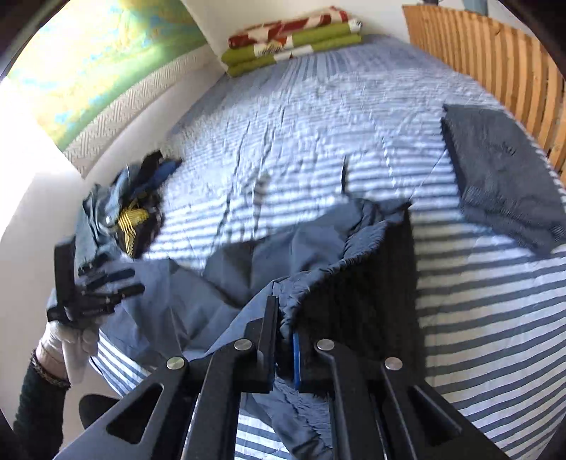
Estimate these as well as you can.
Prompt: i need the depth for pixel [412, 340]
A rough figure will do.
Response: 16cm.

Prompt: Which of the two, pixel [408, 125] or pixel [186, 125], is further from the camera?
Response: Pixel [186, 125].

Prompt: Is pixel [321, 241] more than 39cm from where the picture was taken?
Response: Nope.

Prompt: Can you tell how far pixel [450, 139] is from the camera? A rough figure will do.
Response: 22cm.

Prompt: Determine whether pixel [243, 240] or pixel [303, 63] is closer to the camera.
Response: Pixel [243, 240].

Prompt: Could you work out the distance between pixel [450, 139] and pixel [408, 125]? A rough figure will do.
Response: 11cm.

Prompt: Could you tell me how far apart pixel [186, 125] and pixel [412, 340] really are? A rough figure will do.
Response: 107cm.

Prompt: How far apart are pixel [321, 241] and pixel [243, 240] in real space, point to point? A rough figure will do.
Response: 13cm.

